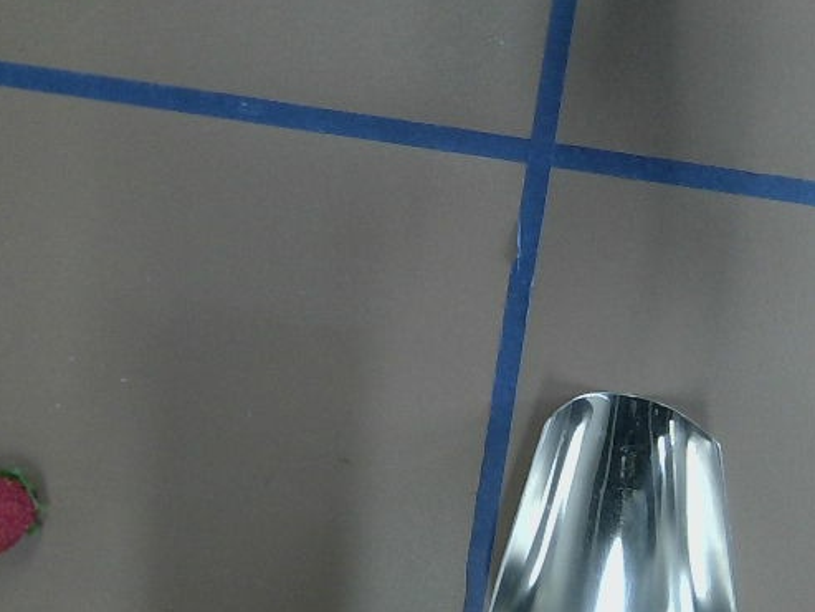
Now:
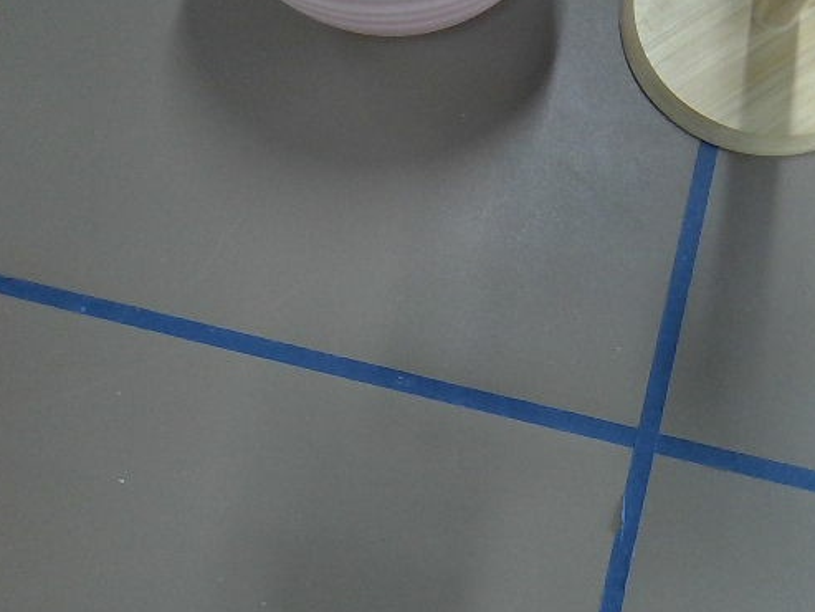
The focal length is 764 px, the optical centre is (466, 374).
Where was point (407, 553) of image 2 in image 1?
[277, 308]
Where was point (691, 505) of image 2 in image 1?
[595, 223]
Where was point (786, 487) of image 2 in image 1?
[702, 191]
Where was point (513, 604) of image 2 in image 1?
[402, 352]
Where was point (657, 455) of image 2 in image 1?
[554, 169]
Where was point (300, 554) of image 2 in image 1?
[155, 322]
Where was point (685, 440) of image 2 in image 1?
[585, 148]
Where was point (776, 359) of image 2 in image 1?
[688, 41]
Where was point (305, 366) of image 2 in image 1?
[127, 101]
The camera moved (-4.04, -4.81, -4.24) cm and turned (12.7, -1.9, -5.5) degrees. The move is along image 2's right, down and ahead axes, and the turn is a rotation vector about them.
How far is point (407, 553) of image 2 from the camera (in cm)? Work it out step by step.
Match in image 1: (277, 308)
Lens distortion: small
Without the rotation = (277, 308) rotated by (-12.7, 1.9, 5.5) degrees = (302, 461)
Disparity in x = 302 - 407 = -105 px
Pixels from centre = 302 - 466 = -164 px
Depth = (focal length * move right - pixels from centre * move ahead) / disparity = (764 * (-4.04) - (-164) * (-4.24)) / (-105) = (-3086.56 - 695.36) / (-105) = -3781.92 / (-105) = 36.0 cm
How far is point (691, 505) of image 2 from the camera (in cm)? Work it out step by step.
Match in image 1: (595, 223)
Lens distortion: small
Without the rotation = (595, 223) rotated by (-12.7, 1.9, 5.5) degrees = (625, 408)
Disparity in y = 408 - 505 = -97 px
Pixels from centre = 408 - 374 = 34 px
Depth = (focal length * move down - pixels from centre * move ahead) / disparity = (764 * (-4.81) - 34 * (-4.24)) / (-97) = (-3674.84 - (-144.16)) / (-97) = -3530.68 / (-97) = 36.4 cm
